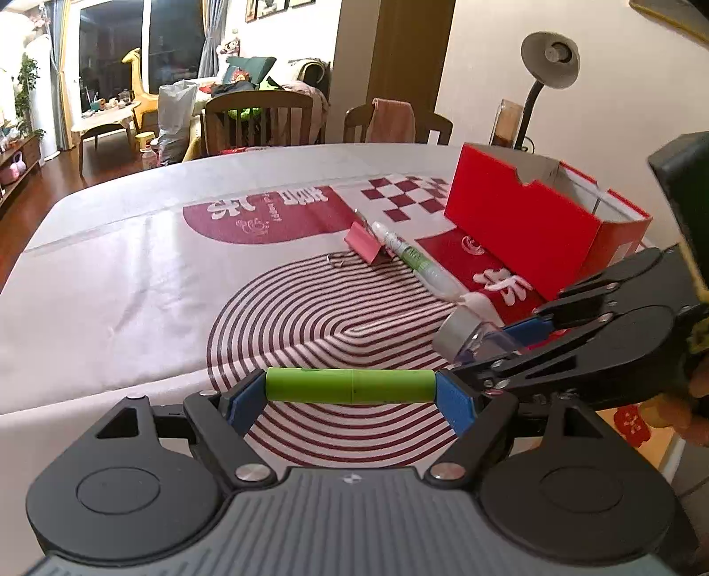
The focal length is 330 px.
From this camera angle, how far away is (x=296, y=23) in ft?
6.543

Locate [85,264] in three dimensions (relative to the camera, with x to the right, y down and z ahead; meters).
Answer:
(-0.299, -0.035, 0.286)

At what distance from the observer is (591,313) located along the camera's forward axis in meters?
0.157

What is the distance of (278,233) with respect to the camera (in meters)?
0.364

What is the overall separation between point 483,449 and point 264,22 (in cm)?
389.7

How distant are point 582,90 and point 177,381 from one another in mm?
1160

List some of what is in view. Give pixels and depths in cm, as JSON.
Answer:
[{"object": "box", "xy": [527, 222], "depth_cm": 31.4}, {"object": "bright green cylindrical marker", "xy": [350, 387], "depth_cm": 13.9}]

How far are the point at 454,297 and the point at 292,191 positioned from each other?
0.278 m

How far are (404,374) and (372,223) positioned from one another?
0.275 meters

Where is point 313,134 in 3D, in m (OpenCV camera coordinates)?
(-0.223, -0.991, 1.858)

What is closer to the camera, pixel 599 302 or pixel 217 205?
pixel 599 302

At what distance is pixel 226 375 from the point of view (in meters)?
0.215

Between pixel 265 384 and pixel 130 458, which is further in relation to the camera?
pixel 265 384

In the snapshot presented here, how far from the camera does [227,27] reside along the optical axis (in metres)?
3.160

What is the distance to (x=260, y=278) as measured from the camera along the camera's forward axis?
0.303m

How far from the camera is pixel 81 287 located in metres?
0.258

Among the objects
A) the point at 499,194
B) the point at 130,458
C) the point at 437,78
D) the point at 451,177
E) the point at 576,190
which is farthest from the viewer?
the point at 437,78

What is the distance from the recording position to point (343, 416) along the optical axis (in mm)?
207
